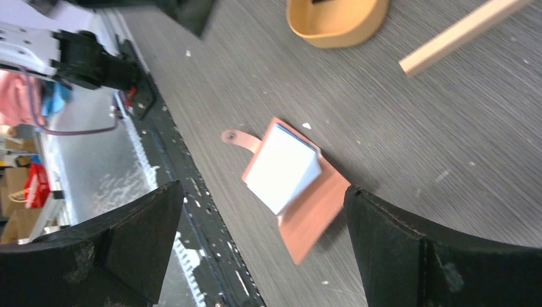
viewer distance to the surface at (142, 165): 550 mm.
closest to lens, the surface at (271, 274) or the surface at (133, 255): The surface at (133, 255).
d_depth(the surface at (367, 115), the surface at (354, 234)): 162 mm.
the surface at (211, 43) depth value: 454 mm.
the surface at (264, 234) depth value: 370 mm.
